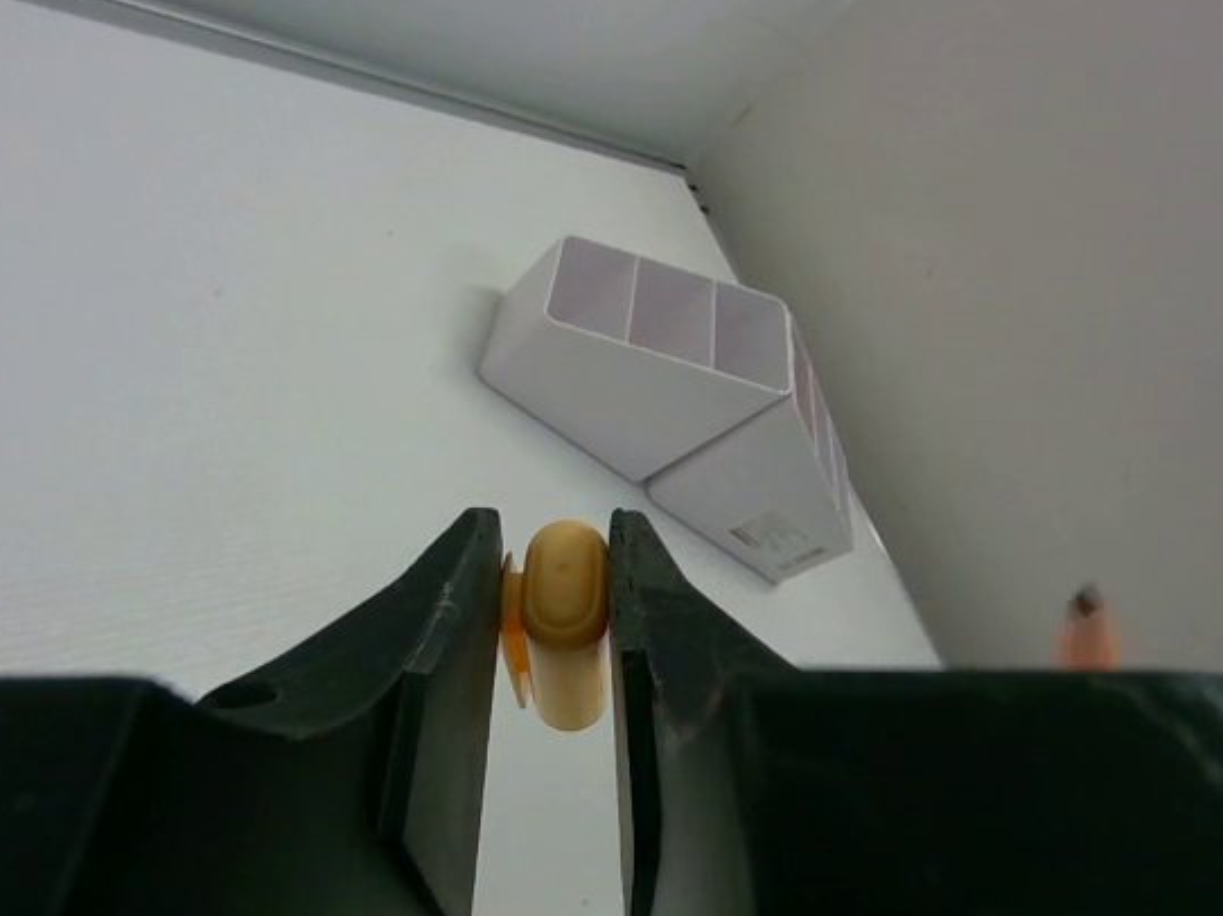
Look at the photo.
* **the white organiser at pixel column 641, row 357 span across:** 17.6 cm
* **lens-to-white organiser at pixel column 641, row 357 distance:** 52.3 cm
